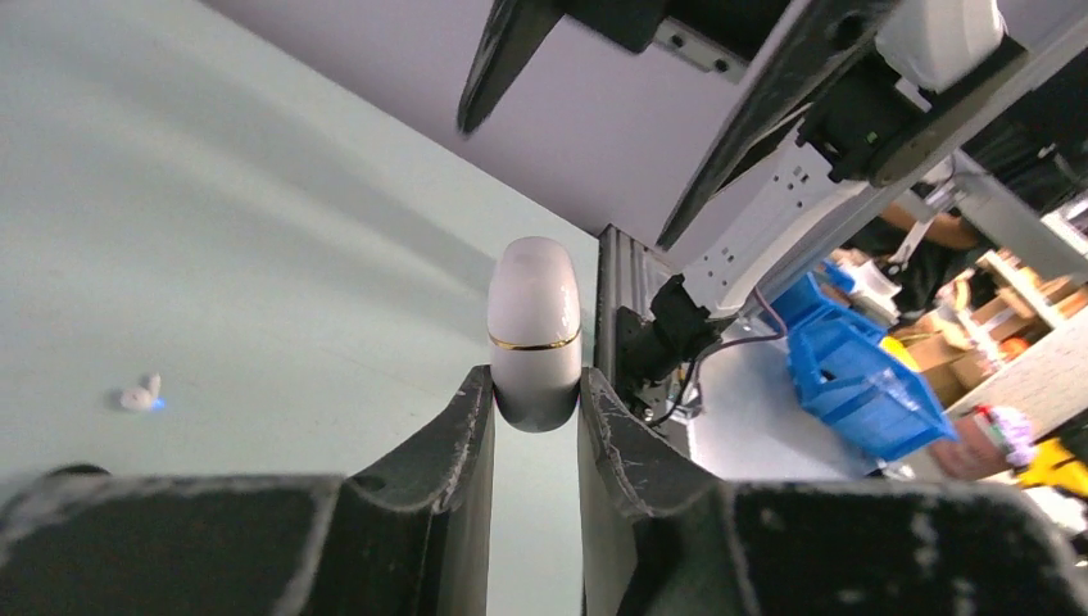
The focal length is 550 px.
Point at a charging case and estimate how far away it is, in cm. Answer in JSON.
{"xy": [534, 322], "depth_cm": 12.5}
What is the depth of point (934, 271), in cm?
146.0
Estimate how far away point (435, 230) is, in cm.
67.8
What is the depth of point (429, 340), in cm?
55.4
